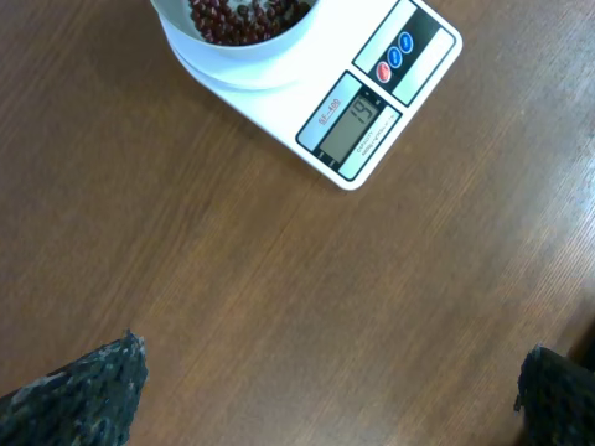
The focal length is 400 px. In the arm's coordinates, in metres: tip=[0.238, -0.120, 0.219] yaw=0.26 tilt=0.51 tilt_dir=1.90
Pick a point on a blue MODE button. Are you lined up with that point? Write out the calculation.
Blue MODE button: at (405, 39)
Where the gripper would land: (347, 279)
Offset right in the picture ≈ 0.044 m
Offset up in the picture ≈ 0.187 m
Picture right, in the arm's axes = (cos(yaw), sin(yaw)) = (cos(0.26), sin(0.26)) = (0.966, 0.257)
Picture up, in the arm's axes = (-sin(yaw), cos(yaw)) = (-0.257, 0.966)
Move = offset right × picture right + offset up × picture up = 0.044 × (0.966, 0.257) + 0.187 × (-0.257, 0.966) = (-0.006, 0.192) m
Target = tip + move = (0.238, -0.120) + (-0.006, 0.192) = (0.232, 0.072) m
Length of the move = √((-0.006)² + 0.192²) = 0.192 m
Lined up (within 0.02 m)? 0.192 ≥ 0.02, so no
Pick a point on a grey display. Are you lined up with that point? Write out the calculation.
Grey display: at (361, 113)
Where the gripper would land: (347, 279)
Offset right in the picture ≈ 0.009 m
Offset up in the picture ≈ 0.129 m
Picture right, in the arm's axes = (cos(yaw), sin(yaw)) = (cos(0.26), sin(0.26)) = (0.966, 0.257)
Picture up, in the arm's axes = (-sin(yaw), cos(yaw)) = (-0.257, 0.966)
Move = offset right × picture right + offset up × picture up = 0.009 × (0.966, 0.257) + 0.129 × (-0.257, 0.966) = (-0.024, 0.127) m
Target = tip + move = (0.238, -0.120) + (-0.024, 0.127) = (0.214, 0.007) m
Length of the move = √((-0.024)² + 0.127²) = 0.129 m
Lined up (within 0.02 m)? 0.129 ≥ 0.02, so no
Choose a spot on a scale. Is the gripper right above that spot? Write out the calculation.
Scale: at (334, 94)
Where the gripper would land: (347, 279)
Offset right in the picture ≈ -0.011 m
Offset up in the picture ≈ 0.142 m
Picture right, in the arm's axes = (cos(yaw), sin(yaw)) = (cos(0.26), sin(0.26)) = (0.966, 0.257)
Picture up, in the arm's axes = (-sin(yaw), cos(yaw)) = (-0.257, 0.966)
Move = offset right × picture right + offset up × picture up = -0.011 × (0.966, 0.257) + 0.142 × (-0.257, 0.966) = (-0.047, 0.134) m
Target = tip + move = (0.238, -0.120) + (-0.047, 0.134) = (0.191, 0.014) m
Length of the move = √((-0.047)² + 0.134²) = 0.142 m
Lined up (within 0.02 m)? 0.142 ≥ 0.02, so no
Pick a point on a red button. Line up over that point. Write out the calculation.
Red button: at (383, 68)
Where the gripper would land: (347, 279)
Offset right in the picture ≈ 0.027 m
Offset up in the picture ≈ 0.164 m
Picture right, in the arm's axes = (cos(yaw), sin(yaw)) = (cos(0.26), sin(0.26)) = (0.966, 0.257)
Picture up, in the arm's axes = (-sin(yaw), cos(yaw)) = (-0.257, 0.966)
Move = offset right × picture right + offset up × picture up = 0.027 × (0.966, 0.257) + 0.164 × (-0.257, 0.966) = (-0.016, 0.165) m
Target = tip + move = (0.238, -0.120) + (-0.016, 0.165) = (0.222, 0.045) m
Length of the move = √((-0.016)² + 0.165²) = 0.166 m
Lined up before moving (within 0.02 m)? 0.166 ≥ 0.02, so no
